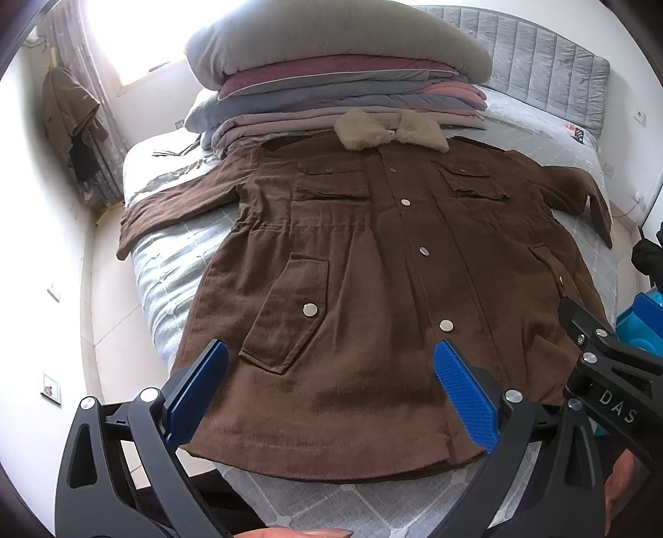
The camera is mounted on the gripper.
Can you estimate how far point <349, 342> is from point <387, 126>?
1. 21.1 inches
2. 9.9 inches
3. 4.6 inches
1. 21.1 inches
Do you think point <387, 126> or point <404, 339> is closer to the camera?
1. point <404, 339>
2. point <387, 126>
1. point <404, 339>
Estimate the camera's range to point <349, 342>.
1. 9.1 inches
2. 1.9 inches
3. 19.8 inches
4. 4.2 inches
1. 9.1 inches
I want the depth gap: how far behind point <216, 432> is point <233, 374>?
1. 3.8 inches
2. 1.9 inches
2. 1.9 inches
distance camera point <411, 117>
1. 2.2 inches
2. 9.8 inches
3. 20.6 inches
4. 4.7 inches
3. 20.6 inches
